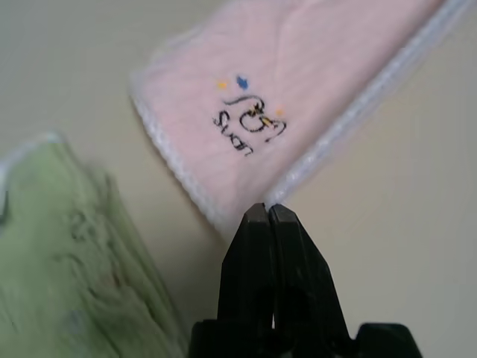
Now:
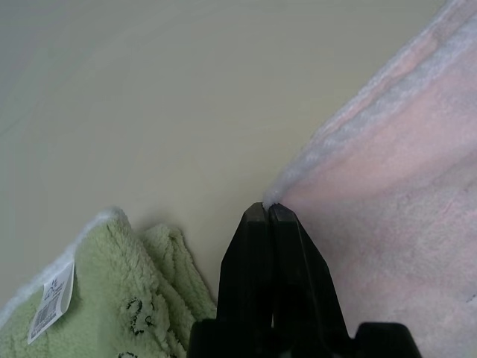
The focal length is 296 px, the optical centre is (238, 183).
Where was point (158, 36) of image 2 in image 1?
out of view
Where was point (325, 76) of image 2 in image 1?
hidden
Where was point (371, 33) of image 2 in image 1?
hidden
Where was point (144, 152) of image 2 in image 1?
[78, 107]
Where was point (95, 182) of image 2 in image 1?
[13, 127]
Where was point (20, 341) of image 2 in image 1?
out of view
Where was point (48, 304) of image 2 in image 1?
out of view
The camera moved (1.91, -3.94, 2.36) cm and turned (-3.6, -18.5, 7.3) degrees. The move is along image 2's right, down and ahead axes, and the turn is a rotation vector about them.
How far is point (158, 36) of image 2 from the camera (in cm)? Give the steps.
In image 1: out of view, so can't triangulate
Depth by eye ~ 28.5 cm
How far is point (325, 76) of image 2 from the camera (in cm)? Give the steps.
In image 1: hidden, so can't triangulate
Depth by eye ~ 20.5 cm
